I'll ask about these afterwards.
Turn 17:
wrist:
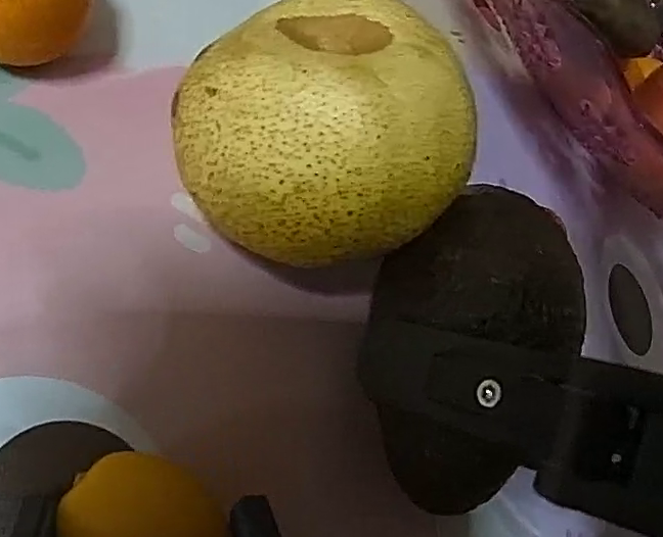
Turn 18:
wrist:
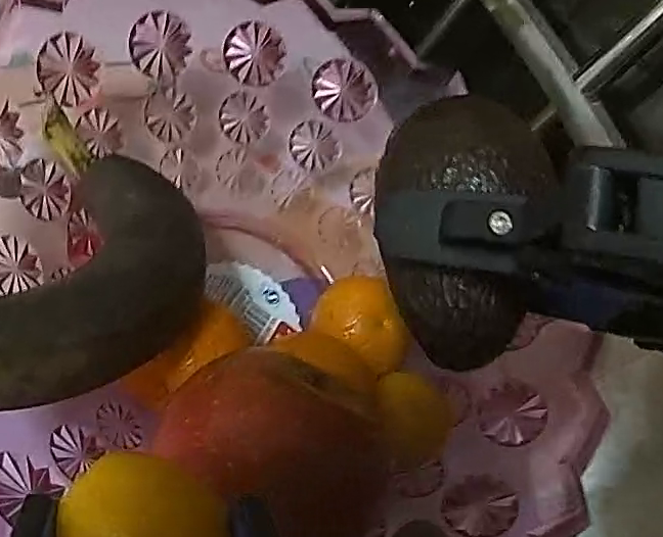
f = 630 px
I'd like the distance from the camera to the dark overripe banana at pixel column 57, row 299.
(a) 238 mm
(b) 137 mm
b
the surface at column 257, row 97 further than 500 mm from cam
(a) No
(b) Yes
a
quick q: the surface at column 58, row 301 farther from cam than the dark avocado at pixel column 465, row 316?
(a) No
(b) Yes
a
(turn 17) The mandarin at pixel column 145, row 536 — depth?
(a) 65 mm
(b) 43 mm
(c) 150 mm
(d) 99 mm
d
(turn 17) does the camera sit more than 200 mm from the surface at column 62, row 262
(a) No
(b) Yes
a
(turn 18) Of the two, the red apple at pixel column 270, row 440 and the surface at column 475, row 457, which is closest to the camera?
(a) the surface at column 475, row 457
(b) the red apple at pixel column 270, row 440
b
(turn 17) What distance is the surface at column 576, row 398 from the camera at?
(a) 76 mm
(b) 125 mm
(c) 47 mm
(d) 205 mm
a
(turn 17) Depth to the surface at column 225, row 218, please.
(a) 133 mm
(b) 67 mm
a
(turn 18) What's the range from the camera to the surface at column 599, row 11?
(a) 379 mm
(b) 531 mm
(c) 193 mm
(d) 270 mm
a
